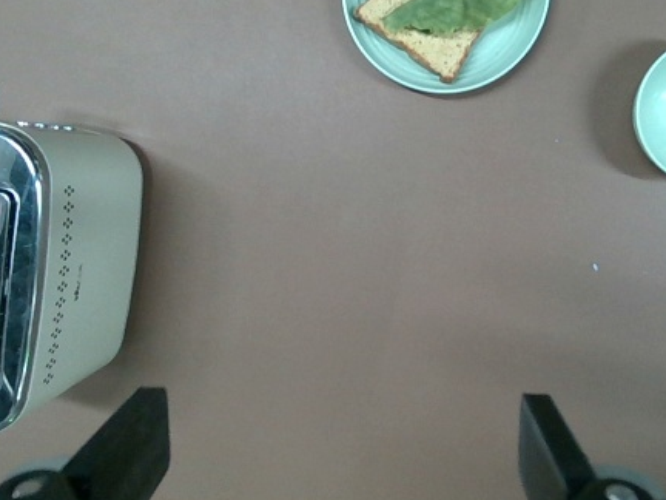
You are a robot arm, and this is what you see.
How far do I need to slide sideways to line up with the toaster at pixel (33, 201)? Measure in cm. Roughly is fine. Don't use digits.
Answer:
Left twenty-six centimetres.
For the toaster at pixel (33, 201), give the up-or-down offset from the gripper's boresight in the wrist image. Measure in cm. Roughly is fine. Don't use digits.
Answer:
Up four centimetres.
remaining TCP advance to the toaster at pixel (33, 201)? Measure in cm. Roughly is fine. Don't use digits.
Answer:
Twenty-nine centimetres.
